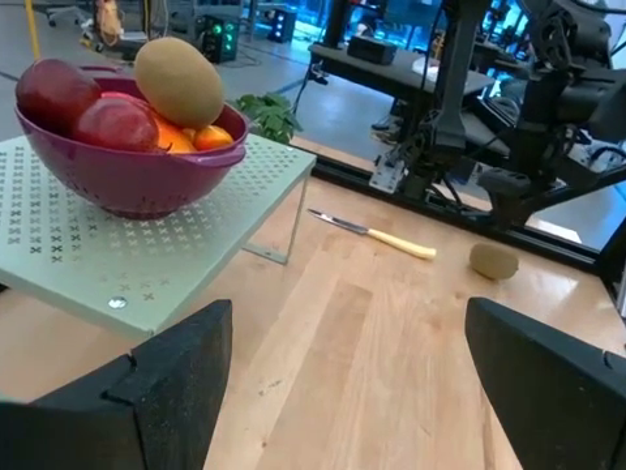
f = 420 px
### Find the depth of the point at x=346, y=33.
Somewhere near 50.6 inches.

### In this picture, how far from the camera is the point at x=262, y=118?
The point at x=262, y=118 sits about 27.1 inches away.

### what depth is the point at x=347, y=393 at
The depth is 16.1 inches.

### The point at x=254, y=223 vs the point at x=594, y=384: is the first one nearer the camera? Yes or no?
no

